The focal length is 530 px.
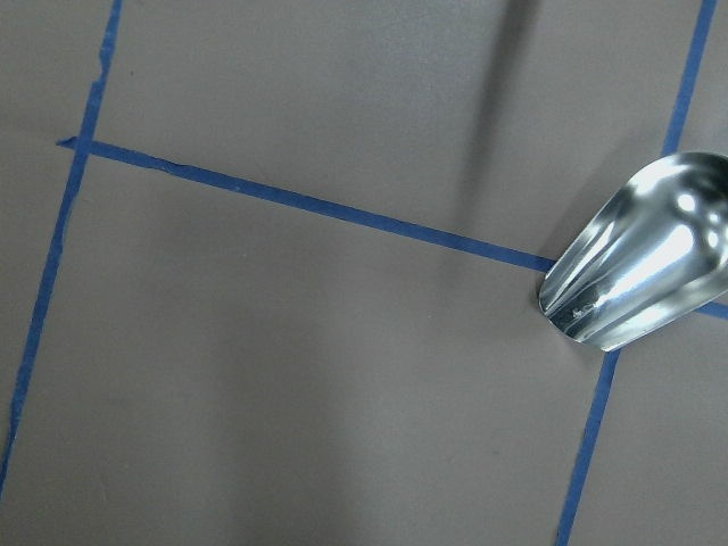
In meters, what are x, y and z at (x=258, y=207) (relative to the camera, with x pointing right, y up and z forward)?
(-0.076, 0.045, 0.374)

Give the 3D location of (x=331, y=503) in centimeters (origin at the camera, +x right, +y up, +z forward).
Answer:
(-2.4, -16.7, 37.9)

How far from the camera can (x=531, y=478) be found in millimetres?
378

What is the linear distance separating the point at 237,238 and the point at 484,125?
192 mm

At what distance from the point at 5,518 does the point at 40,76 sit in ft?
1.047

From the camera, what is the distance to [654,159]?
0.372m

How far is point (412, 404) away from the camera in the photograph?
1.237 feet

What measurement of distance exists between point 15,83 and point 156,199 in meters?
0.130

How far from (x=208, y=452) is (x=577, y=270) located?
11.35 inches

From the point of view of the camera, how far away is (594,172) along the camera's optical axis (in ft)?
1.220

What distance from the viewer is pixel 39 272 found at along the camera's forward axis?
375 mm

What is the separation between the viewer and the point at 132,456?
0.378 m

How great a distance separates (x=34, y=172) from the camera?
14.69 inches

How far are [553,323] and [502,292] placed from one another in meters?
0.042

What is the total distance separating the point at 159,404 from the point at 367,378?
15.1 cm

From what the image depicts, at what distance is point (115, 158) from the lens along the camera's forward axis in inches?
14.69

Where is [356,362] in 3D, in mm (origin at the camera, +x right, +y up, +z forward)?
(-6, -65, 376)

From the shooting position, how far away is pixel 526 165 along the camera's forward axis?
1.220ft
